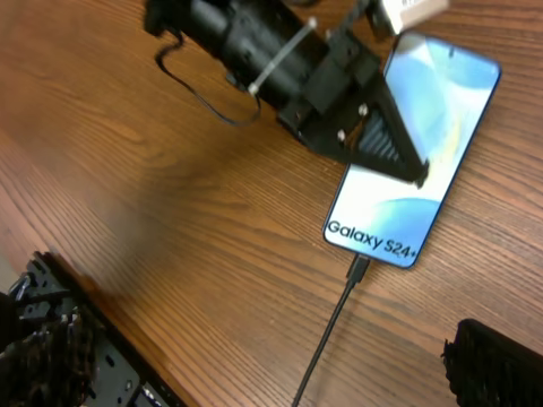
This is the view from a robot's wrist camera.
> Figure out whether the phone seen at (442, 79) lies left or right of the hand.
To center on the phone seen at (442, 79), the arm must translate right.
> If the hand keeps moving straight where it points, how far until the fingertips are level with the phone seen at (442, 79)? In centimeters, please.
The fingertips would draw level with the phone seen at (442, 79) after a forward move of 20.2 centimeters.
